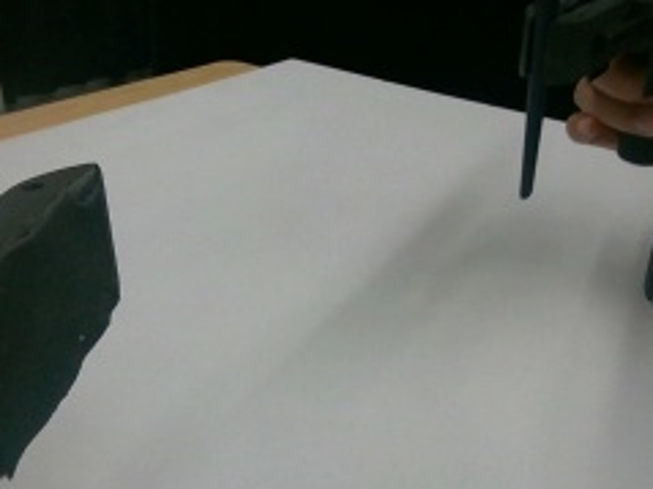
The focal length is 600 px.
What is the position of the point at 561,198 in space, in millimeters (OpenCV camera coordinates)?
(174, -35, 435)

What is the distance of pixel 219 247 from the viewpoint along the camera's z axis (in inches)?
13.17

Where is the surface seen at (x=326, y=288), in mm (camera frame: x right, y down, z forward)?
(0, 22, 310)

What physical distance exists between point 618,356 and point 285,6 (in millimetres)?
1202

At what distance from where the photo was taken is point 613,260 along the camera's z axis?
359 mm

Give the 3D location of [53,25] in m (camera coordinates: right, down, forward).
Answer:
(-1.097, -0.879, 2.351)

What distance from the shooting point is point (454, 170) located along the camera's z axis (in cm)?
46.2

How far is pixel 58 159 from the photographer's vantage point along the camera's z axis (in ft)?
1.36

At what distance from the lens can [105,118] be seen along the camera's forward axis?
19.48 inches

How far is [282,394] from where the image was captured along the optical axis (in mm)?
242

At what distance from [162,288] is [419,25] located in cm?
95.4

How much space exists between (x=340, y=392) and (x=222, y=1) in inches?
52.93

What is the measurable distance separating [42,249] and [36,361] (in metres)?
0.01

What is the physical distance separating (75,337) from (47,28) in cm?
266.0

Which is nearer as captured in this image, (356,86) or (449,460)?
(449,460)

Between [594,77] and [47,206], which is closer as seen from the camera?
[47,206]

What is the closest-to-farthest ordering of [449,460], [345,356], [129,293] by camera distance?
[449,460] → [345,356] → [129,293]

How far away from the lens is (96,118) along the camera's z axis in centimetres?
49.3

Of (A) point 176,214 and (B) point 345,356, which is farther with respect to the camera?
(A) point 176,214

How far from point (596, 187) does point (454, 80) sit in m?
0.68

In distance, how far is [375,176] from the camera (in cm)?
43.8

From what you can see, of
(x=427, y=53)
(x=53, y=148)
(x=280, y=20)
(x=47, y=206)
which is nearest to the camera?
(x=47, y=206)

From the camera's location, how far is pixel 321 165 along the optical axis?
1.477 ft
